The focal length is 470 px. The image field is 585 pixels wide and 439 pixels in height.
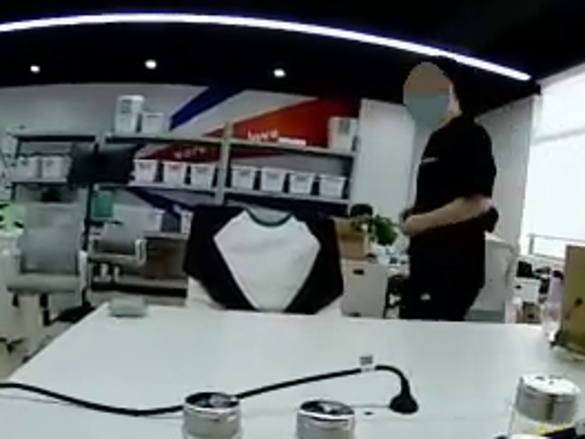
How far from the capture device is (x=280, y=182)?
4982 millimetres

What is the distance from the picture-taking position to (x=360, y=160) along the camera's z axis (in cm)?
509.5

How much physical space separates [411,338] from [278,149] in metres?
4.312

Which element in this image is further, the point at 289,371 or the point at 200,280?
the point at 200,280

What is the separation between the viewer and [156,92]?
5277 mm

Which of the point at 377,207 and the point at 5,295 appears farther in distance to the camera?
the point at 377,207

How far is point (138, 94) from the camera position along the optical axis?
5251 millimetres

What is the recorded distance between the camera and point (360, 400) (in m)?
0.565

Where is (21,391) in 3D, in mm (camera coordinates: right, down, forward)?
(-349, 189, 481)

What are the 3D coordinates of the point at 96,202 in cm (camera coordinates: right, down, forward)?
(-162.1, -18.8, 361.1)

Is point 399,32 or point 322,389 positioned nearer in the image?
point 322,389

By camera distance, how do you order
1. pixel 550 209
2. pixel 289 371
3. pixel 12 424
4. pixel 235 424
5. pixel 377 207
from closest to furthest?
1. pixel 235 424
2. pixel 12 424
3. pixel 289 371
4. pixel 550 209
5. pixel 377 207

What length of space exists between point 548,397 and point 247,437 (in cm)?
29.9

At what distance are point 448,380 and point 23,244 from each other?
3.001 m

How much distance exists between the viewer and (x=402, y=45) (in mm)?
3572

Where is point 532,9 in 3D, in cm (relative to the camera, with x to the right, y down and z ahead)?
(172.5, -170.7, 299.9)

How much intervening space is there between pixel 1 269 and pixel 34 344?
55.4 cm

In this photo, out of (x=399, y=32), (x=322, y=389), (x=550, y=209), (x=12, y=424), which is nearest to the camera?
(x=12, y=424)

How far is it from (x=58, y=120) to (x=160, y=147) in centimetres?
146.7

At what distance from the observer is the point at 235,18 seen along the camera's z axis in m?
3.403

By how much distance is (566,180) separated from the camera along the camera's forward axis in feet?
11.092

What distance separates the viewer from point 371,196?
16.611 ft

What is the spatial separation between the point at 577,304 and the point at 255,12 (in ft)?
12.742
